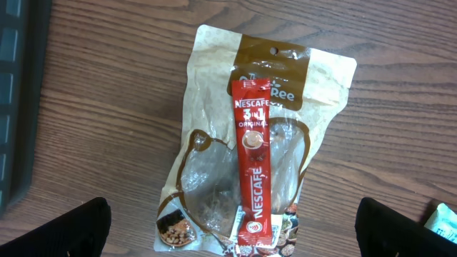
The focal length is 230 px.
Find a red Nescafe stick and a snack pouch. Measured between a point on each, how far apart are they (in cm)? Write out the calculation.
Red Nescafe stick: pixel (250, 90), depth ~ 20.1 cm
Snack pouch: pixel (310, 73), depth ~ 21.7 cm
Offset across the image ~ 6.1 cm
Depth offset = 21.7 - 20.1 = 1.6 cm
Total distance = sqrt(offset across the image**2 + depth offset**2) = sqrt(6.1**2 + 1.6**2) = 6.3 cm
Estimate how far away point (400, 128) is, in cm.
23.4
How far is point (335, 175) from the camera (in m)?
0.24
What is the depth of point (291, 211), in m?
0.23
